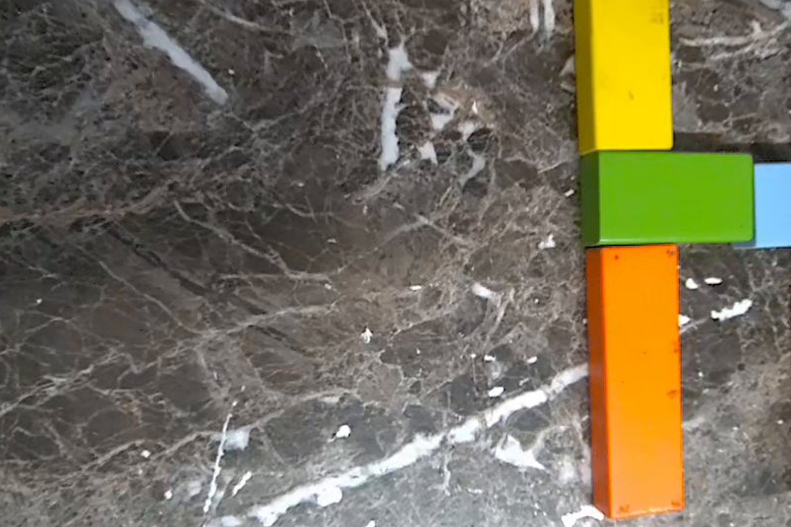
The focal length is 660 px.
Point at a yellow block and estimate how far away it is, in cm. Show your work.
Position in the image: (625, 4)
Edges: (573, 6), (670, 2)
Size in pixels = sqrt((670 - 573)**2 + (6 - 2)**2) = 97 px
True size ~ 3.4 cm
Distance = focal length * true size / size in pixels = 660 * 3.4 / 97 = 23.1 cm
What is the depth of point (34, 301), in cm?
20.0
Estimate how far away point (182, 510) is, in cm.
21.1
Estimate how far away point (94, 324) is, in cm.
20.4
